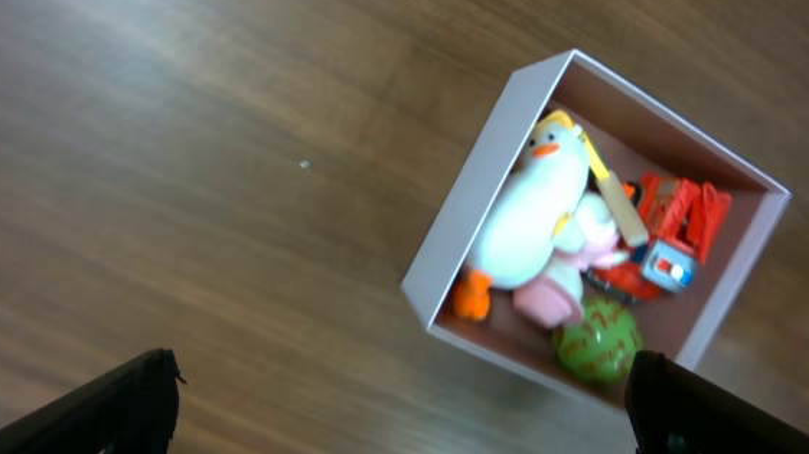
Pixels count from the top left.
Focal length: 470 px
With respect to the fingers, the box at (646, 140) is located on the right.
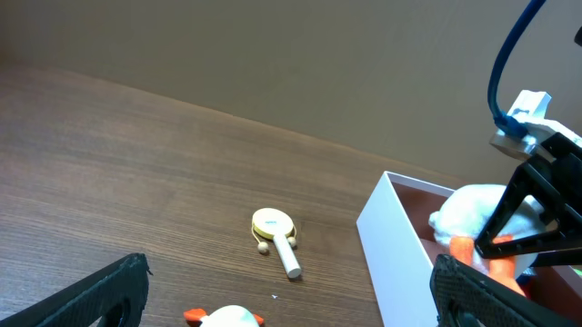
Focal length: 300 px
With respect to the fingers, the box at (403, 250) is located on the right.
